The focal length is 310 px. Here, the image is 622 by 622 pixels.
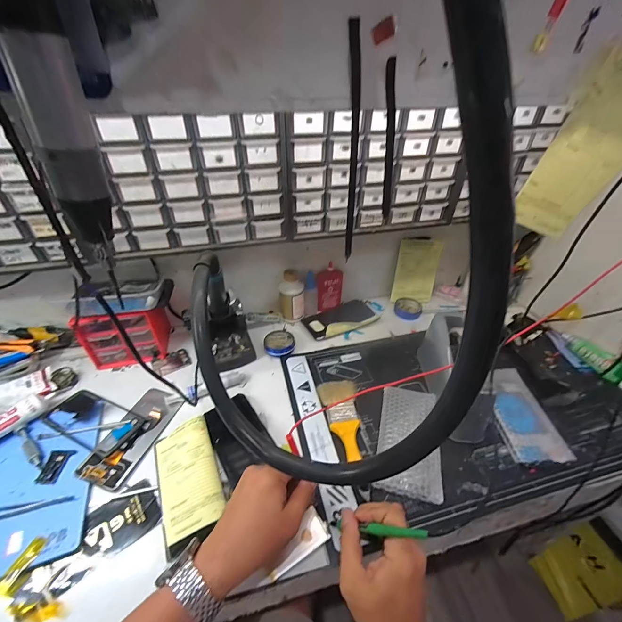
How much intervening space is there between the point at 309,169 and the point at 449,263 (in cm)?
50.5

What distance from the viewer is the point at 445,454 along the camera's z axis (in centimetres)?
46.5

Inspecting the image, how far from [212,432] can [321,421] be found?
0.170 meters

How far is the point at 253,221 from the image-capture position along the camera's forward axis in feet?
1.544

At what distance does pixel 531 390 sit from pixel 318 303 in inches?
17.09

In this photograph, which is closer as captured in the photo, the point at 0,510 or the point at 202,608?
the point at 202,608

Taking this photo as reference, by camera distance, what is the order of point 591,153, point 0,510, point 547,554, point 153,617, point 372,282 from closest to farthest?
point 153,617 → point 591,153 → point 0,510 → point 372,282 → point 547,554

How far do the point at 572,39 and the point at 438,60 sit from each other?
4.72 inches

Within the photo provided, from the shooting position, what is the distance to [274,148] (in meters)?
0.420

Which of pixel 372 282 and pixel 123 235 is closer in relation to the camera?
pixel 123 235

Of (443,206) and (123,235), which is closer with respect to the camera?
(123,235)

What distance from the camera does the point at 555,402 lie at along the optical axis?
52.2 centimetres

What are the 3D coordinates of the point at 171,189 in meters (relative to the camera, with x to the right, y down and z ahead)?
(-0.189, -0.165, 0.422)

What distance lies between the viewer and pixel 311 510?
40.9cm

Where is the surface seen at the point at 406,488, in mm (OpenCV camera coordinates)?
(128, 237, 415)

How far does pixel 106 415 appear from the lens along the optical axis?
516mm

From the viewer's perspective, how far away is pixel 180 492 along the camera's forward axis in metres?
0.406

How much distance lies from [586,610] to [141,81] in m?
1.463

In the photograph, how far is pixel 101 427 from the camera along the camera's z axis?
49.6 centimetres

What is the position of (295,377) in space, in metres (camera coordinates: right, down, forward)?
(-0.028, 0.123, 0.576)

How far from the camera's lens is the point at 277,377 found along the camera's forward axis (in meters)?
0.581

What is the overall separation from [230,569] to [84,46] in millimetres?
420

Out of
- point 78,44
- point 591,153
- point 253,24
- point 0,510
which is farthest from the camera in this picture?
point 0,510
